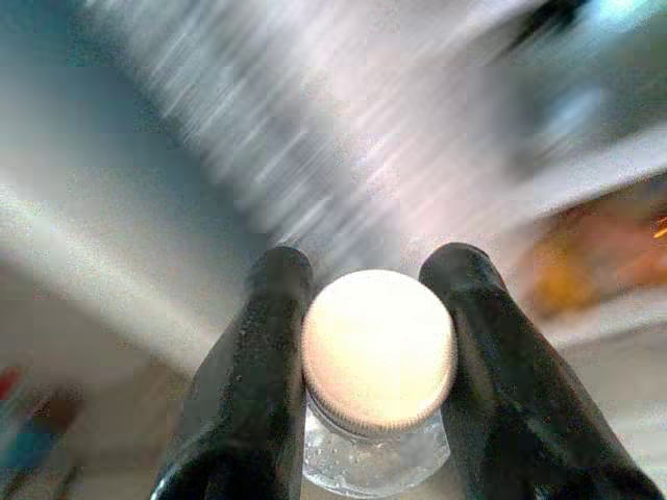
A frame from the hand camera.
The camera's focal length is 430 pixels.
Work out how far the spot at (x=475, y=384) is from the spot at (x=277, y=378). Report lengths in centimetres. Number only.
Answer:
3.1
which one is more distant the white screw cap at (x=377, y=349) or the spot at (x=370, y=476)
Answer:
spot at (x=370, y=476)
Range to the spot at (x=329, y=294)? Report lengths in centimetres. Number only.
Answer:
8.0
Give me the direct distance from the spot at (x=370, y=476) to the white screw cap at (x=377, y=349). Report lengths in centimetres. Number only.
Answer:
4.5
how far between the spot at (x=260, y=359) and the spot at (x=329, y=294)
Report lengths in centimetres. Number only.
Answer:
2.1
